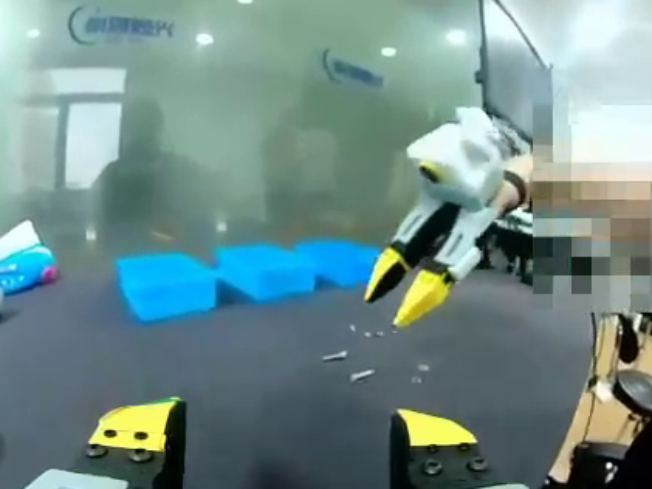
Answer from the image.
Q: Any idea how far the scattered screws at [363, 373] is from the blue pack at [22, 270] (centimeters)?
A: 55.3 centimeters
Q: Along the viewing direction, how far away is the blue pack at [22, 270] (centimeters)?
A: 37.2 centimeters
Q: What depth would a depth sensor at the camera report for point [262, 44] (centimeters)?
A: 68.5 centimeters
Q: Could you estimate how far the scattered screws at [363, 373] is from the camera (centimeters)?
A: 29.3 centimeters
